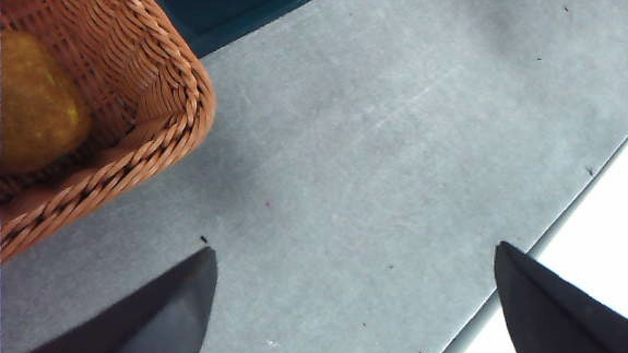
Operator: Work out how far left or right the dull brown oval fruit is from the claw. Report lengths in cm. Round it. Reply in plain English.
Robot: 15 cm left.
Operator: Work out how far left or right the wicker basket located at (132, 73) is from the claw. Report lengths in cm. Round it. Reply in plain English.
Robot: 13 cm left.
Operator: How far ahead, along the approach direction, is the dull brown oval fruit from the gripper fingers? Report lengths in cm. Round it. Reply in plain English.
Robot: The dull brown oval fruit: 12 cm.
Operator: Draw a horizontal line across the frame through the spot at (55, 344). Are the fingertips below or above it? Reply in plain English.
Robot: In the frame, the fingertips are above the spot at (55, 344).
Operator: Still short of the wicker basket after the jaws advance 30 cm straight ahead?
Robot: no
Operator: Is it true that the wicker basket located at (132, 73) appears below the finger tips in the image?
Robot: No.
